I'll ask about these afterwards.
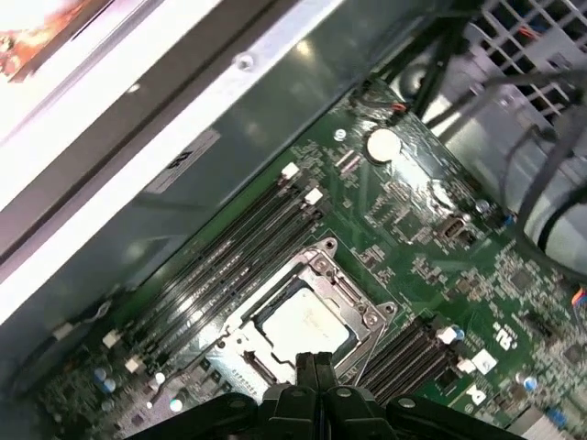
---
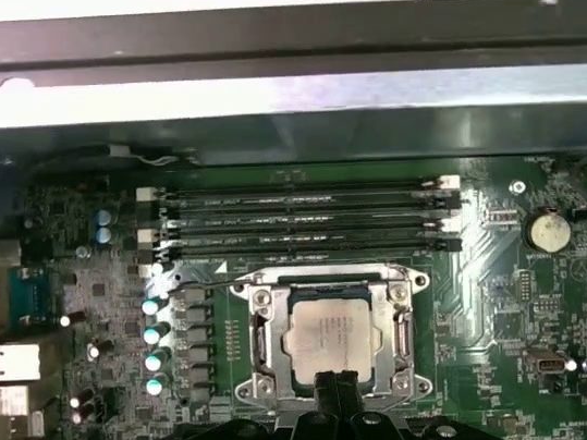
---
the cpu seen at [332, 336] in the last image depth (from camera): 22 centimeters.
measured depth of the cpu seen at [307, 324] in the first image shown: 22 centimeters.
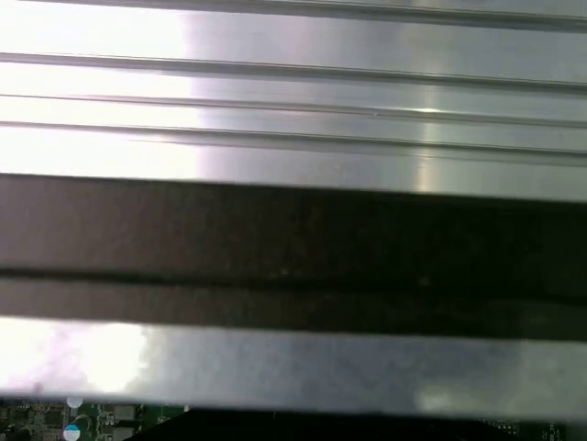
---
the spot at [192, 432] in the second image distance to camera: 23 centimeters.
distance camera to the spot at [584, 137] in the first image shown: 16 centimeters.
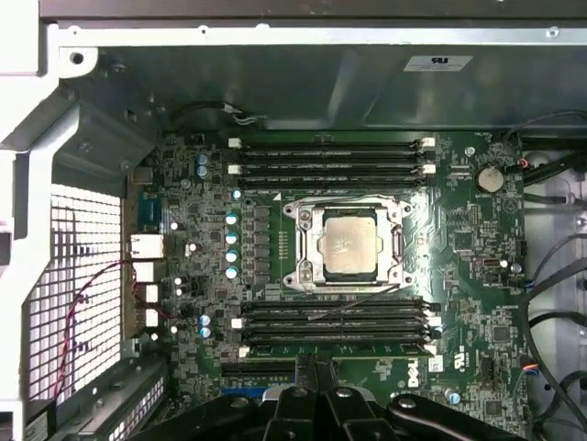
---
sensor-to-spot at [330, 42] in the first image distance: 14 centimeters.
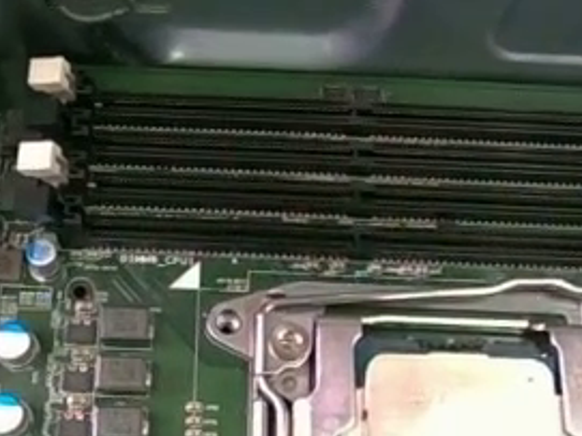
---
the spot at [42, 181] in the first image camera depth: 8 centimeters.
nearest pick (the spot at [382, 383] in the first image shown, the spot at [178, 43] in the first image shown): The spot at [178, 43] in the first image shown.
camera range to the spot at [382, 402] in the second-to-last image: 28 centimeters.
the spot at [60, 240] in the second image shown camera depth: 23 centimeters.
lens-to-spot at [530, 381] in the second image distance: 22 centimeters.
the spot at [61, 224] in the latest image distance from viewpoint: 17 centimeters.
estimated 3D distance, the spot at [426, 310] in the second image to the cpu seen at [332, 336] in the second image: 5 centimeters.
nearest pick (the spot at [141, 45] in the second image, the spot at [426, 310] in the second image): The spot at [141, 45] in the second image.
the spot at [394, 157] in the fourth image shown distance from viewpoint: 29 centimeters.
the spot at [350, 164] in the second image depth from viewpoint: 22 centimeters.
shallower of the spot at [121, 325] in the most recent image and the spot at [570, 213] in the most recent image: The spot at [121, 325] in the most recent image.
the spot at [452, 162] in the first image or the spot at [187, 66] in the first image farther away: The spot at [452, 162] in the first image.
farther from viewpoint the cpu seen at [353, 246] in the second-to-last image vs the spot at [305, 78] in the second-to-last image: The cpu seen at [353, 246] in the second-to-last image.
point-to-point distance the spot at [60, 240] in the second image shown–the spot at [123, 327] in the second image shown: 6 centimeters.
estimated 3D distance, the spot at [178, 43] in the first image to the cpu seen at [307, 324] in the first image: 18 centimeters.
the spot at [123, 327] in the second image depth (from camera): 23 centimeters.
